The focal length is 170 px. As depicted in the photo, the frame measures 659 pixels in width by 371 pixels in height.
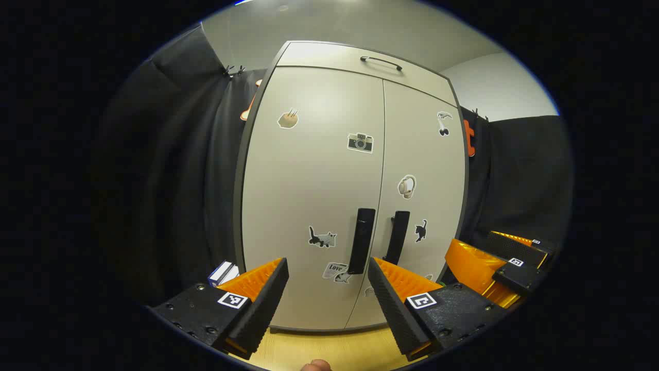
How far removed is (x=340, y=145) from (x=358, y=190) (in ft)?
0.321

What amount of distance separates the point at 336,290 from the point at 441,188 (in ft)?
1.098

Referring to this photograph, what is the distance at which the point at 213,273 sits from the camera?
14.08 inches

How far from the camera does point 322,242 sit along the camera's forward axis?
0.282m

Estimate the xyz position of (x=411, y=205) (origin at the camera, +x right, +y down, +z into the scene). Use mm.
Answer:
(160, 41, 291)

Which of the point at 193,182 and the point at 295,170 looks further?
the point at 193,182

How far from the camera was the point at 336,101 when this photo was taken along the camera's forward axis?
282 millimetres

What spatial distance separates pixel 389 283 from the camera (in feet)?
0.298

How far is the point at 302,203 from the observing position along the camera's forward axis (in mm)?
275

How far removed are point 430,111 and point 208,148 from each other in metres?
0.876

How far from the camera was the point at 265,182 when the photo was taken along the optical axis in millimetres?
265

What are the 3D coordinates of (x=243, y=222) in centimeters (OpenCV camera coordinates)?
(-15.2, 7.2, 25.9)

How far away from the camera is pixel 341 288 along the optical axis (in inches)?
11.47

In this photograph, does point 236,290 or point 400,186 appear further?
point 400,186

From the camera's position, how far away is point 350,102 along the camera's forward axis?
0.933 feet

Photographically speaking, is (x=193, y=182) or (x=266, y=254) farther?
(x=193, y=182)

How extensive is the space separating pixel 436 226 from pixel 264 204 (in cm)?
35.0
